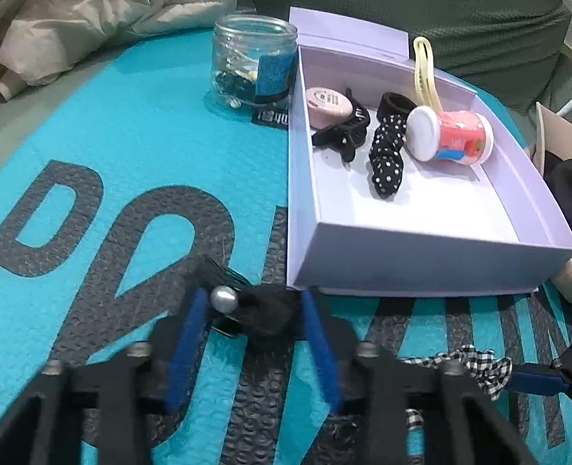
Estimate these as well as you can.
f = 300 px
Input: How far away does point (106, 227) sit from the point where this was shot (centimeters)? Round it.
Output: The camera is 17 cm from point (106, 227).
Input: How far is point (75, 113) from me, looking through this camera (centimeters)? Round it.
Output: 23 cm or so.
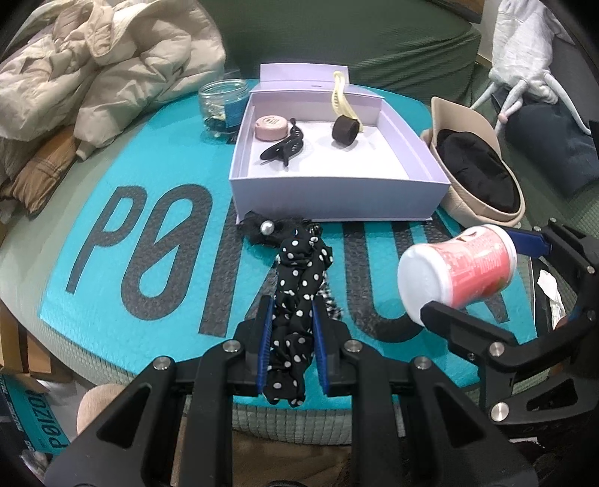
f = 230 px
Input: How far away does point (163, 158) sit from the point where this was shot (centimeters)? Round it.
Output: The camera is 30 cm from point (163, 158).
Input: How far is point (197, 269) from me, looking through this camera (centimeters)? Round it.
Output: 21 cm or so.
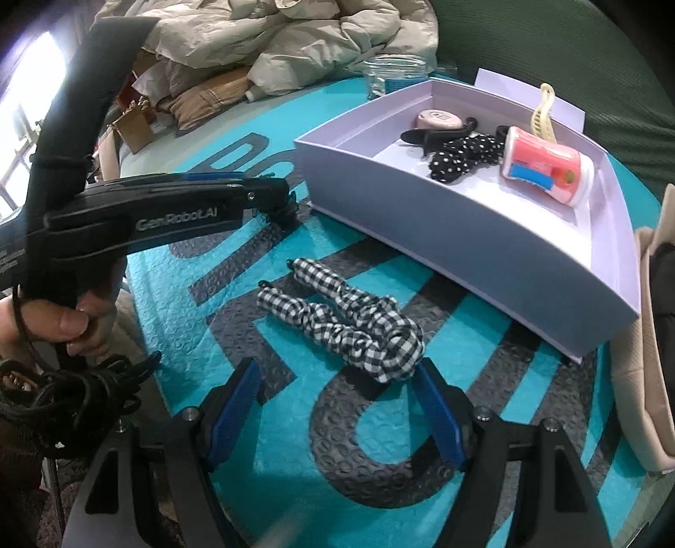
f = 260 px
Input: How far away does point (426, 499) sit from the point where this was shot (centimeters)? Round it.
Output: The camera is 9 cm from point (426, 499).
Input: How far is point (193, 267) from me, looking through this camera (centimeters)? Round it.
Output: 17 cm or so.
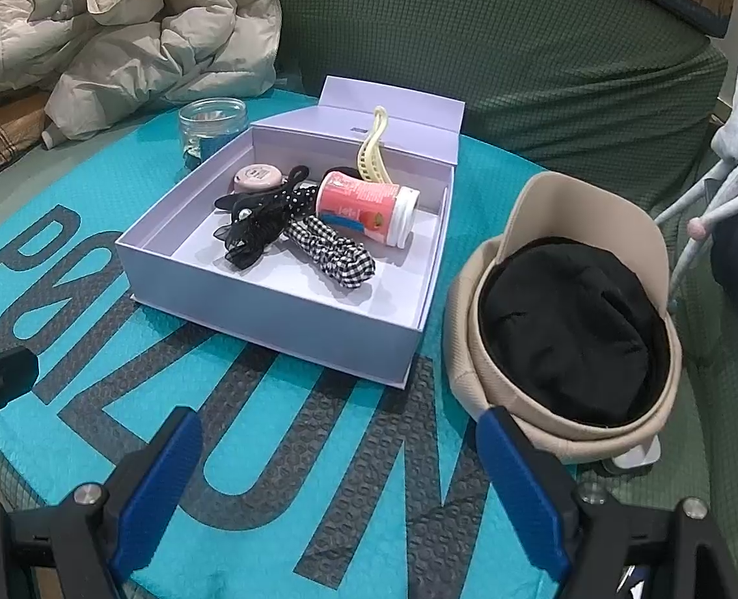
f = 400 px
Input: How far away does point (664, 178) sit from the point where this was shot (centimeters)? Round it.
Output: The camera is 43 cm from point (664, 178).
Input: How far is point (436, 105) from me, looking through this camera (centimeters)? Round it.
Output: 52 cm or so.
